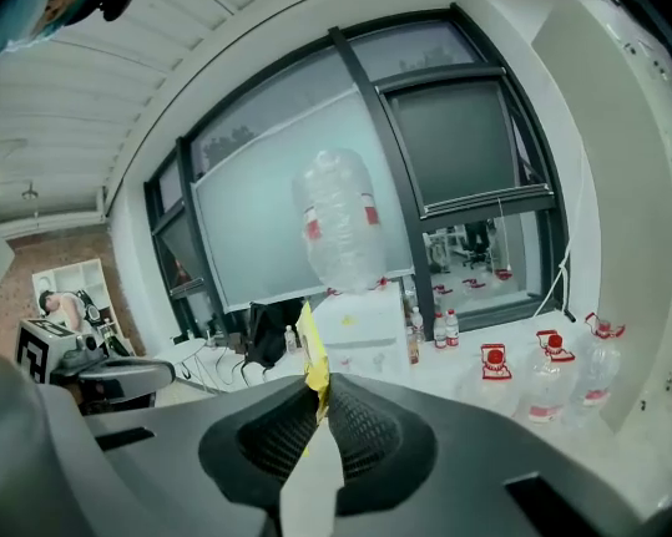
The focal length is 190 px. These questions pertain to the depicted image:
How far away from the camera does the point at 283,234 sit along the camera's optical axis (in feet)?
4.340

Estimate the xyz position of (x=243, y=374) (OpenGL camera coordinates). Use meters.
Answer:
(-0.710, -0.824, -1.233)

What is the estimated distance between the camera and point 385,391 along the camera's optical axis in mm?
78

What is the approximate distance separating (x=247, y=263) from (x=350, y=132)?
48.86 inches

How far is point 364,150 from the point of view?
1.075 meters

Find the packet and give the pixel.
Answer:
[313,356]

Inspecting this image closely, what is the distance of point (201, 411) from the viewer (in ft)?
0.158

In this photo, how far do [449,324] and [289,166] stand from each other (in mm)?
1415

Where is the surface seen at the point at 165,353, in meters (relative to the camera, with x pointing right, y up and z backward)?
(-1.389, -0.686, -1.101)

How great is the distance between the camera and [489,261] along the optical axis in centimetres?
112.0

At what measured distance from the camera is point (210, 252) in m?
1.554

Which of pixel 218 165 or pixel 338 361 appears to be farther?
pixel 218 165

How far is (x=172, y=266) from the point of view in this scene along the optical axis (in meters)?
1.774

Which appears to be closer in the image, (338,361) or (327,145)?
(338,361)

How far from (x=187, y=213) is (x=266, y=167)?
921 mm

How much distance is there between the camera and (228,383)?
1314 mm

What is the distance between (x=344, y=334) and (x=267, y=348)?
36.91 inches

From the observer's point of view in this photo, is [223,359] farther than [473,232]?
Yes
